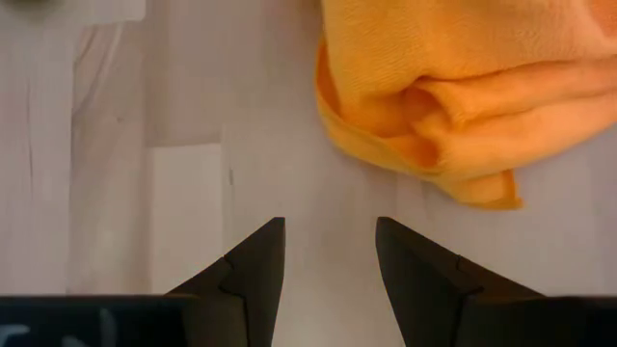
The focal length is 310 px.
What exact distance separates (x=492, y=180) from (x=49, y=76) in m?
0.256

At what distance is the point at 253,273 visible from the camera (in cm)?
6.6

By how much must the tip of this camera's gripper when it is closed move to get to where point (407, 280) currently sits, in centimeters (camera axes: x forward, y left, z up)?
(-2.7, -1.6, -0.9)

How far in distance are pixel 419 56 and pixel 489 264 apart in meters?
0.110

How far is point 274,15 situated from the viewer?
18.0 centimetres

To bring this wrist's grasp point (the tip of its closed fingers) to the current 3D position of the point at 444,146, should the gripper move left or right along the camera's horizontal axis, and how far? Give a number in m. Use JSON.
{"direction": "right", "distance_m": 0.044}

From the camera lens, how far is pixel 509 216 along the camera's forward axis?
0.523 ft

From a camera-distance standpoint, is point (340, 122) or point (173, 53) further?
point (173, 53)

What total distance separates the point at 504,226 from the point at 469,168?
0.180ft

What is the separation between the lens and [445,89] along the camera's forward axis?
127 millimetres

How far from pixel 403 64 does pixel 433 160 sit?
4.2cm

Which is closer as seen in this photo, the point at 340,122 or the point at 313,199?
the point at 340,122

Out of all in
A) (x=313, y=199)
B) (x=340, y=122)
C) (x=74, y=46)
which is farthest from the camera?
(x=74, y=46)

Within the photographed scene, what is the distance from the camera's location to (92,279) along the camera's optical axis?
0.180 meters

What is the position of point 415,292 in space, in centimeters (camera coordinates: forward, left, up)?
(7.9, -2.7, -2.9)

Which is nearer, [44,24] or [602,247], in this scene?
[602,247]

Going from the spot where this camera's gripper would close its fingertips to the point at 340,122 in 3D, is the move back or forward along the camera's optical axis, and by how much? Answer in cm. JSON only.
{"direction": "forward", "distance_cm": 3.6}

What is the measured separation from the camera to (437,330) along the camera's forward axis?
0.068m

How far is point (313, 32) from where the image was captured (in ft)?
0.581

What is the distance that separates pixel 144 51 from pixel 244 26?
2.48 inches

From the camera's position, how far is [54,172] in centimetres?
18.6

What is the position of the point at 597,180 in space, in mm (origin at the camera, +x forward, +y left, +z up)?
(156, -146, -3)

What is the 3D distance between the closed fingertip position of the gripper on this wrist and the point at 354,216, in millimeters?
61

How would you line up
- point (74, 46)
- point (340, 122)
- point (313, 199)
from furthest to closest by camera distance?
point (74, 46)
point (313, 199)
point (340, 122)

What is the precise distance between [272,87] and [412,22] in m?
0.083

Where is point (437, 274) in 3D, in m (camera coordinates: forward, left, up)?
(0.068, -0.028, -0.022)

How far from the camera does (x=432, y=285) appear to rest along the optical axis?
7.0 centimetres
